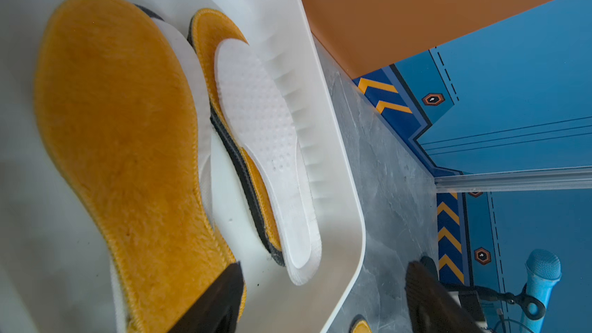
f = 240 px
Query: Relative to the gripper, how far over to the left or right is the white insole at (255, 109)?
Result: left: 0.070 metres
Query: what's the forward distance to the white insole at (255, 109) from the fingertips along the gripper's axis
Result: around 0.157 metres
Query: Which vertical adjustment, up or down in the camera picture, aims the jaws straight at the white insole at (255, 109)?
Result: up
